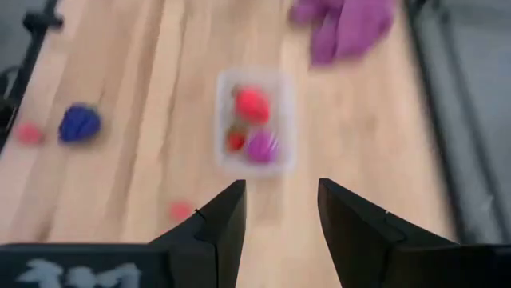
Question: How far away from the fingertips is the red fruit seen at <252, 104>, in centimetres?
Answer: 31.2 centimetres

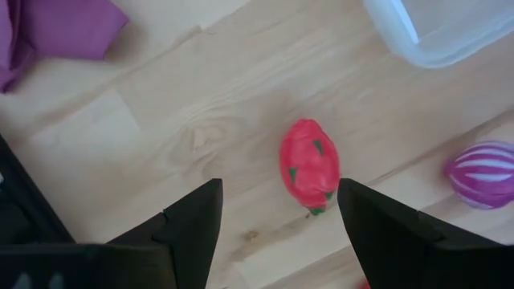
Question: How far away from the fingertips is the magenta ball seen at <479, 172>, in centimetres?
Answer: 17.6 centimetres

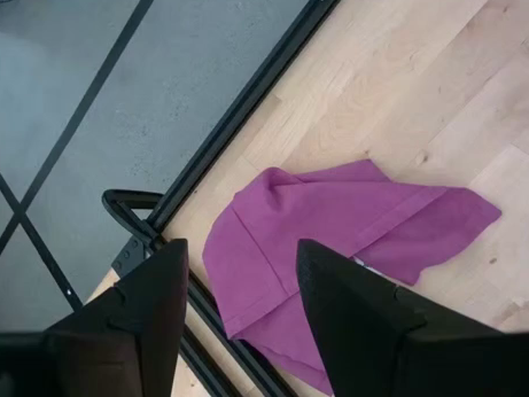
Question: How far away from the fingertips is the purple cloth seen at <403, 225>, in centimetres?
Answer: 26.7 centimetres

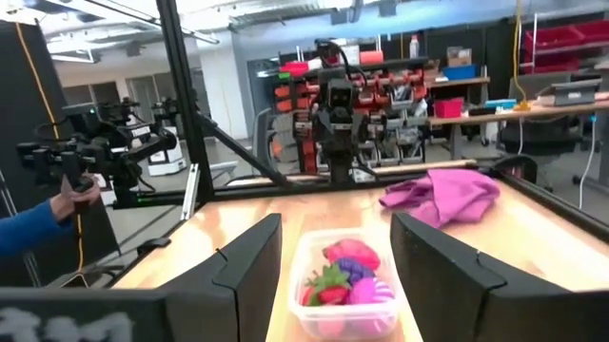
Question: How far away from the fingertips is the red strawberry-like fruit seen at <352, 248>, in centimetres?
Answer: 31.9 centimetres

